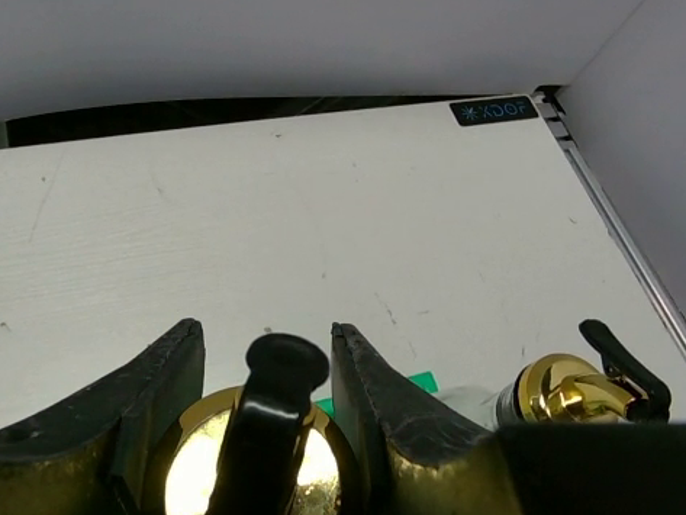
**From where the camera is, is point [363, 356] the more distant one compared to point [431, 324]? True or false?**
false

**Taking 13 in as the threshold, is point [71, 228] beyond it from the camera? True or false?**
true

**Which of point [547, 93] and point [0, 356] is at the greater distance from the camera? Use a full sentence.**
Depth comparison of point [547, 93] and point [0, 356]: the farther is point [547, 93].

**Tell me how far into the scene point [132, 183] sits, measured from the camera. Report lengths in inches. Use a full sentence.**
Measured from the camera, point [132, 183] is 19.7 in away.

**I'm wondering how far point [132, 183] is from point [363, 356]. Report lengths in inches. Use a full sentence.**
Between point [363, 356] and point [132, 183], the distance is 17.3 in.

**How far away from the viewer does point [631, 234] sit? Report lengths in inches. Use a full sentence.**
Point [631, 234] sits 27.2 in from the camera.

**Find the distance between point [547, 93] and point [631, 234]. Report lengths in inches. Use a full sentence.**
The distance of point [547, 93] from point [631, 234] is about 7.9 in.

